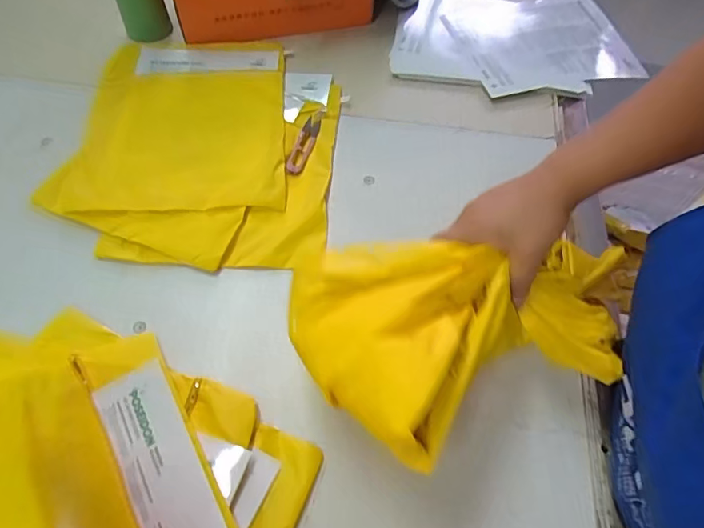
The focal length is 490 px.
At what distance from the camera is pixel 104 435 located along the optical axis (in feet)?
1.436

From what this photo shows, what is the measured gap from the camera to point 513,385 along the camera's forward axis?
0.488 m

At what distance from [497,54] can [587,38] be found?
20.2 centimetres

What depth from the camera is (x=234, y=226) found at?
57.3 cm

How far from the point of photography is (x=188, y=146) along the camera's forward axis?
0.633 metres

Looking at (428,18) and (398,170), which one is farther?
(428,18)

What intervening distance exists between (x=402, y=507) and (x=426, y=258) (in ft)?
0.731

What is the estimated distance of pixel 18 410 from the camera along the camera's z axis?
43.3cm

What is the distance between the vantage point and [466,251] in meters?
0.419

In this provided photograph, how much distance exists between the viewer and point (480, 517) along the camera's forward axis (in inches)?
16.93

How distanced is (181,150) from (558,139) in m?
0.524

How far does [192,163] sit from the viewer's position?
0.625 meters

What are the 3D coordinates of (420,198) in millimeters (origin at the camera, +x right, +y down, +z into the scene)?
(91, -88, 647)

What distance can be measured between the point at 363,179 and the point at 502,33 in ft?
1.466

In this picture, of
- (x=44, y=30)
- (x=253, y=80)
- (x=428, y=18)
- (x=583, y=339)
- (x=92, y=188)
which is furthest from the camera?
(x=44, y=30)

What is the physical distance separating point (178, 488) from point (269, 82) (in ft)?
1.764

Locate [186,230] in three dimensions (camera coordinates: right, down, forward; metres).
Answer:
(-0.193, -0.040, 0.565)

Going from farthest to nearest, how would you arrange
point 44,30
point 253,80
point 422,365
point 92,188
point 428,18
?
point 44,30, point 428,18, point 253,80, point 92,188, point 422,365

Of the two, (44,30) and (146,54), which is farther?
(44,30)

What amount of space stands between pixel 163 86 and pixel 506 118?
1.624ft

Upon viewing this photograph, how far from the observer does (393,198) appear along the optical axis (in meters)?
0.639

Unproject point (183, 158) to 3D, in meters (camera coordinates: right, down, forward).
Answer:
(-0.218, -0.137, 0.626)

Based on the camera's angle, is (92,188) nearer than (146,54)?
Yes
